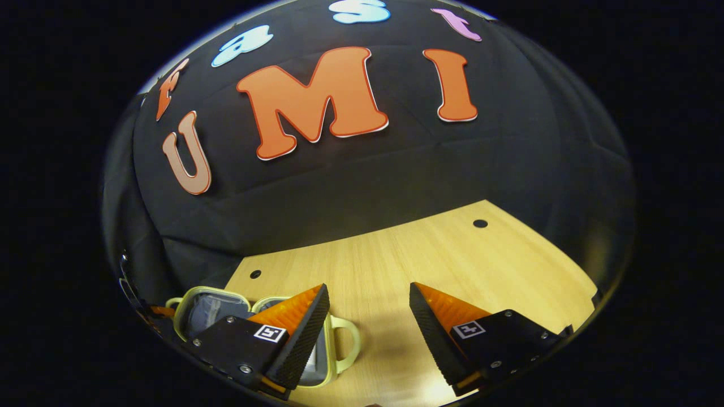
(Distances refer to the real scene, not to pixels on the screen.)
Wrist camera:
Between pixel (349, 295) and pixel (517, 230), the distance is 0.554 m.
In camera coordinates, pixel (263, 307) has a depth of 0.340 m.
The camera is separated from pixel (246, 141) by 0.373 m.
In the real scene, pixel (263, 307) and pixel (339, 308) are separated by 0.195 m, point to point.
